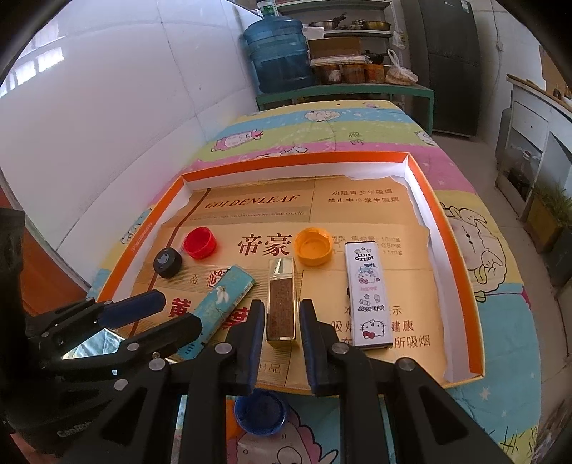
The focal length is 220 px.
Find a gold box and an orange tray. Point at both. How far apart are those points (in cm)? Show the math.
Gold box: at (281, 302), depth ≈ 13.4 cm
Orange tray: at (448, 245), depth ≈ 12.6 cm
Gap in the image plane ≈ 12.6 cm
Depth gap = 13.4 - 12.6 = 0.8 cm
Straight-line distance = √(gap in the image plane² + depth gap²) = √(12.6² + 0.8²) = 12.6 cm
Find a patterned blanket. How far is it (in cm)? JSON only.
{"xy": [357, 129], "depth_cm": 35.0}
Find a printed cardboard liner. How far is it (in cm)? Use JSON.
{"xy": [250, 214], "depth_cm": 22.3}
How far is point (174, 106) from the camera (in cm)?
36.8
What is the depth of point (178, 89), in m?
0.368
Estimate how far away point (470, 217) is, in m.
0.165
